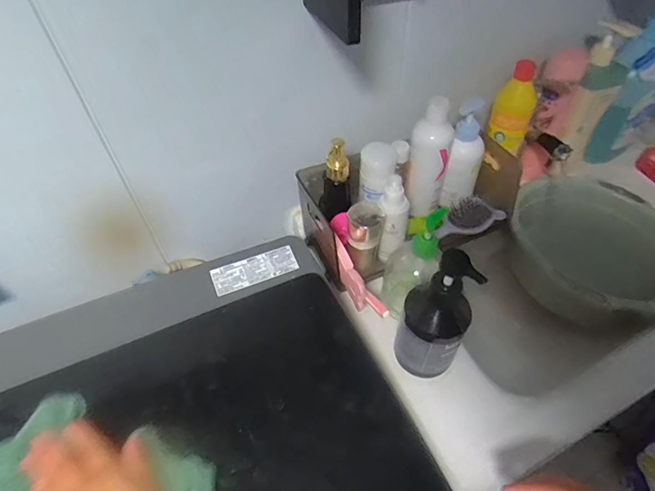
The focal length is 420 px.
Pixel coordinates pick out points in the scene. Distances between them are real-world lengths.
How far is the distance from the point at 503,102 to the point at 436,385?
43.6cm

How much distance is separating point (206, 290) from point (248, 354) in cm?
11.2

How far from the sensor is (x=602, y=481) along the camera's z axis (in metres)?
1.096

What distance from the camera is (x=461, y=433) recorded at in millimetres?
469

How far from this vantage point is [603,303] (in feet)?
1.841

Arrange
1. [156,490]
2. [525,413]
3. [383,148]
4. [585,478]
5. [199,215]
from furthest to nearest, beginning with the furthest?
[585,478]
[199,215]
[383,148]
[525,413]
[156,490]

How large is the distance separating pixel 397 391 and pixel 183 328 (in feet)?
0.859

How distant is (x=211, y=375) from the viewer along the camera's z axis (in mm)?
465

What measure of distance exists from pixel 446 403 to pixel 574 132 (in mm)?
551

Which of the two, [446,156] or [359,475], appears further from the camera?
[446,156]

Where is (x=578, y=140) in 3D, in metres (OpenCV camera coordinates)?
(0.465, -0.194, 0.734)

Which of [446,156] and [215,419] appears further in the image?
[446,156]

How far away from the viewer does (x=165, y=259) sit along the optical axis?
25.54 inches

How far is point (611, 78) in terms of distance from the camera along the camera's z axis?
664mm

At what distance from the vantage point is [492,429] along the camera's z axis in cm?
47.3

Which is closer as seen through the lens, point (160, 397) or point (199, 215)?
point (160, 397)

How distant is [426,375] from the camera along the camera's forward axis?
50.3 cm

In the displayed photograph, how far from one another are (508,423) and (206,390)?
347 millimetres

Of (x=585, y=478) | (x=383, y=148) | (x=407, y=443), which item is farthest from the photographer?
(x=585, y=478)

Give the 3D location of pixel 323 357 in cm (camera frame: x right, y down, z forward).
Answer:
(-0.4, 12.6, 47.0)

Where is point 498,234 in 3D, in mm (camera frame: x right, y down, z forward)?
(298, -18, 701)

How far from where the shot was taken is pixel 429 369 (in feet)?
1.617

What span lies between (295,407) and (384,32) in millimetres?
486
